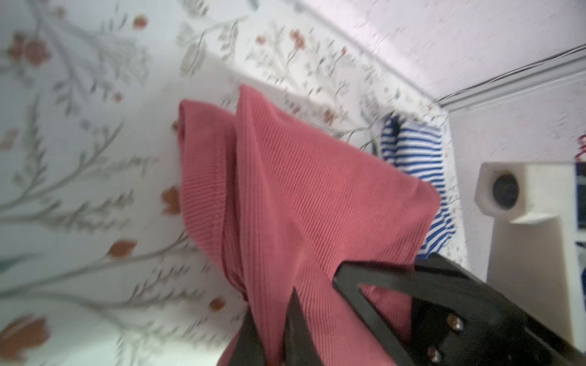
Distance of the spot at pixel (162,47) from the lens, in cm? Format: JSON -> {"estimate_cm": 11.9}
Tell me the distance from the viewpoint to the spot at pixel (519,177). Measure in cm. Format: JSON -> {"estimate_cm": 11.1}
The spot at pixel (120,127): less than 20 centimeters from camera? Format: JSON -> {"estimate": true}
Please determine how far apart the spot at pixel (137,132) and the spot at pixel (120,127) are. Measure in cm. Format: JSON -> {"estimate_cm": 0.8}
